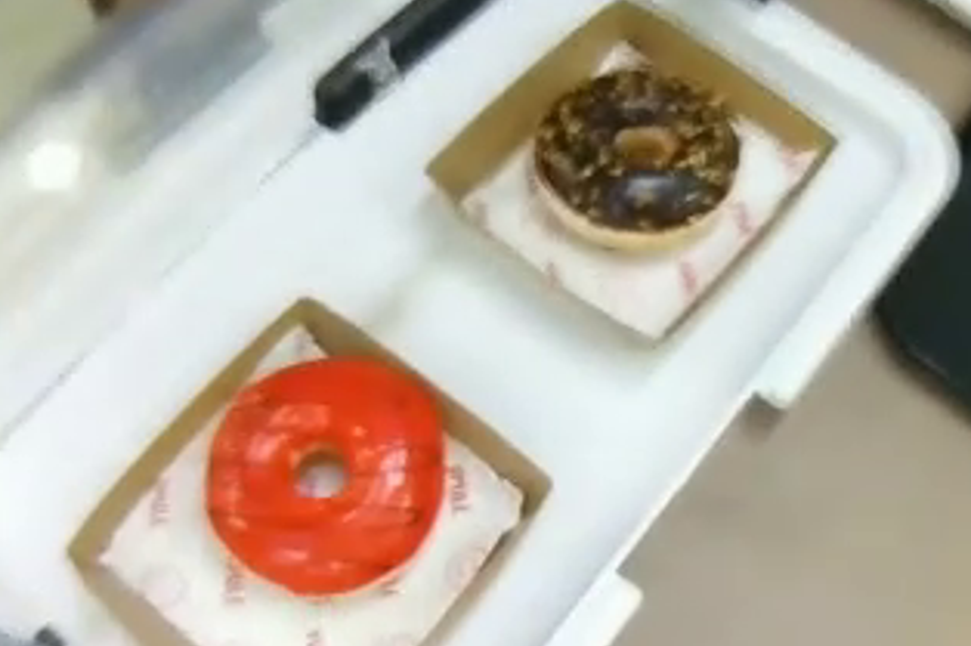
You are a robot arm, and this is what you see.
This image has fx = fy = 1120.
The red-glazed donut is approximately 9.1 centimetres in width.
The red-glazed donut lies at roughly 41.9 centimetres from the camera.
